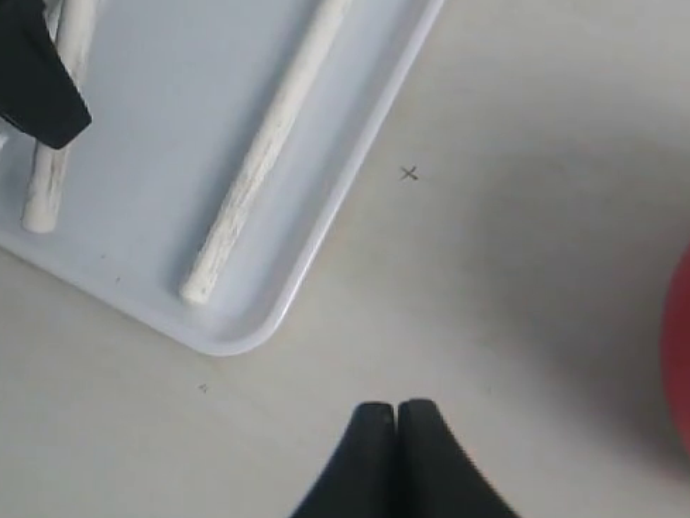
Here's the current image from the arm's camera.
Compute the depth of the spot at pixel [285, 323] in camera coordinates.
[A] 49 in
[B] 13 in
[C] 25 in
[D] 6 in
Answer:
B
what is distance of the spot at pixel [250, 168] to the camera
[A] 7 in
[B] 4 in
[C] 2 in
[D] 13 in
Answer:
D
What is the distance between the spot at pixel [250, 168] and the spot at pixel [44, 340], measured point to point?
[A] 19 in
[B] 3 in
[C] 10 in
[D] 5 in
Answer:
D
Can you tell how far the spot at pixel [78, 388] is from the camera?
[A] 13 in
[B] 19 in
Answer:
A
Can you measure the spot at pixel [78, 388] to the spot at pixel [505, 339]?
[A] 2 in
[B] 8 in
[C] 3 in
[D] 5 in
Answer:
B
